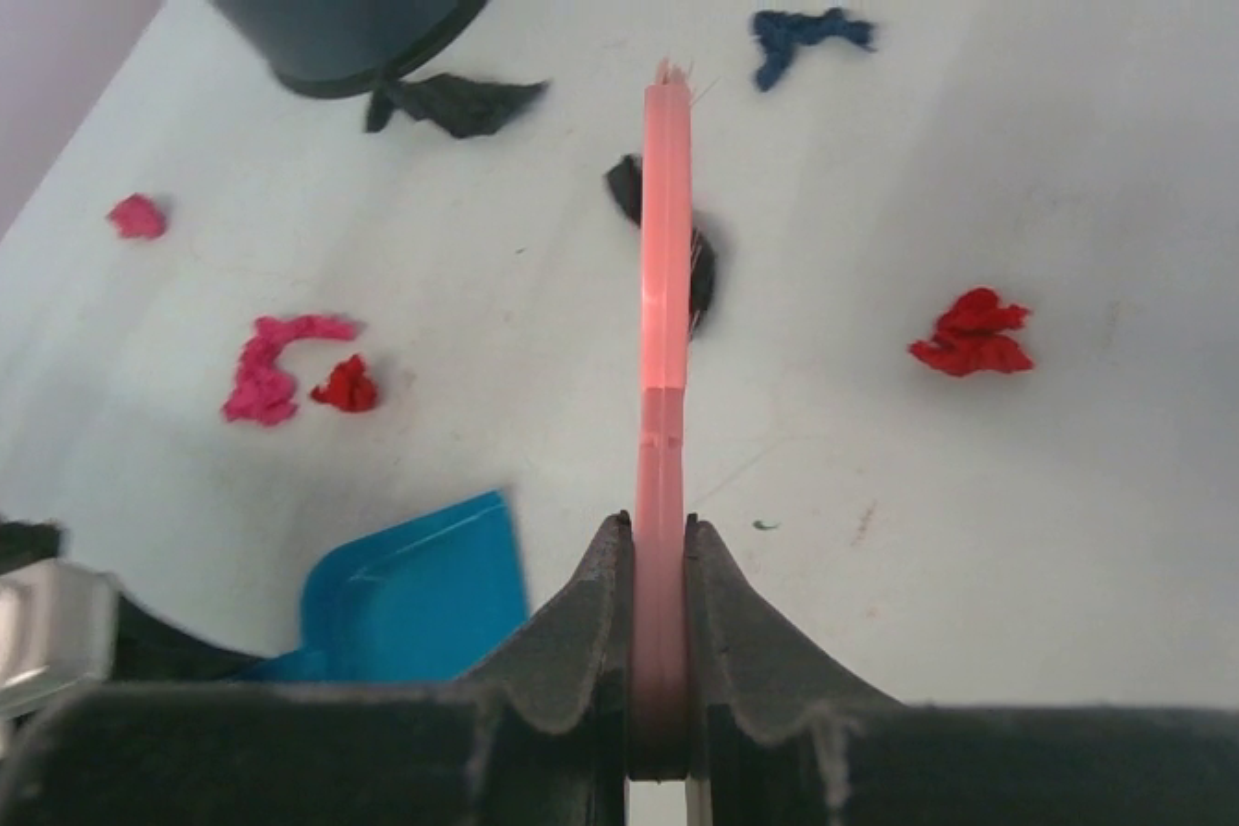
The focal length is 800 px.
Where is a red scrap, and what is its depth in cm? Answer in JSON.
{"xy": [970, 346], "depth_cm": 35.9}
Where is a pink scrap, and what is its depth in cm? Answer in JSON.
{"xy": [263, 387], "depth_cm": 50.6}
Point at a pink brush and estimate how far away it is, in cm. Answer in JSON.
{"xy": [660, 682], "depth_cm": 11.0}
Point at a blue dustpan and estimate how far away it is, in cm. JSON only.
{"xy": [416, 592], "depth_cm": 42.1}
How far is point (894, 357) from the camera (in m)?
0.383
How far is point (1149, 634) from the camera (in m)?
0.307
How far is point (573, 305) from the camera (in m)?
0.457
